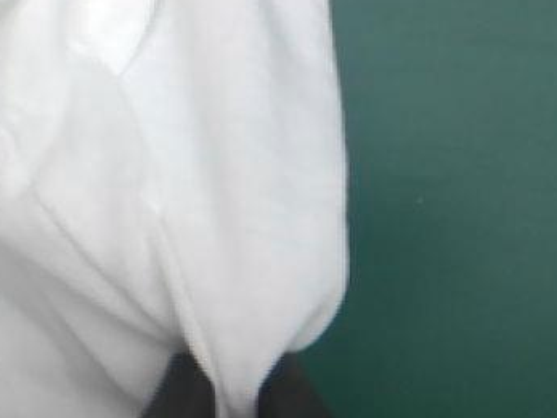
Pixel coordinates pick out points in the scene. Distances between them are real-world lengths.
Point (536, 240) is how far from point (365, 102)? About 0.054 metres, straight-line.
Compute the norm of the vector from point (361, 12) to point (517, 153). My estimate is 0.050 metres.
Quick one: depth of point (536, 240)? It's roughly 0.199 metres from the lens.
